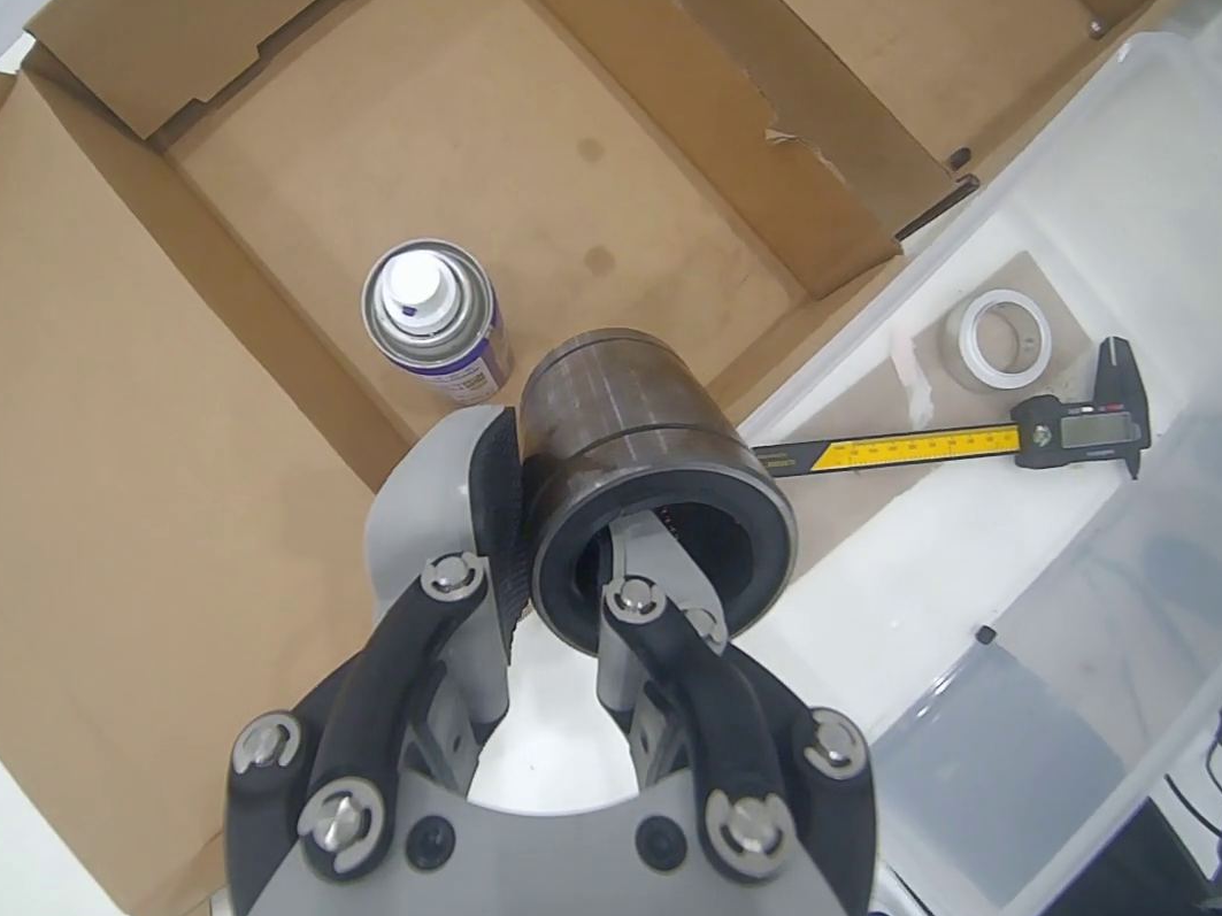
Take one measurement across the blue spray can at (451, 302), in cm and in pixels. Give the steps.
Real size ≈ 4.4 cm
Edge pixels: (410, 374), (476, 260)
Size in pixels = √((476 − 410)² + (374 − 260)²) = 132 px
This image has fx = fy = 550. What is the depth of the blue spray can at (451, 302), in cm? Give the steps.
Distance = focal length × real size / size in pixels = 550 × 4.4 / 132 = 18.3 cm
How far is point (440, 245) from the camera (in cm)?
18.1
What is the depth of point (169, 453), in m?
0.224
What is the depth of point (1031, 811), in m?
0.193
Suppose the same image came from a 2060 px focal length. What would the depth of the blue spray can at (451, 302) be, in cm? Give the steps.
Distance = focal length × real size / size in pixels = 2060 × 4.4 / 132 = 68.7 cm
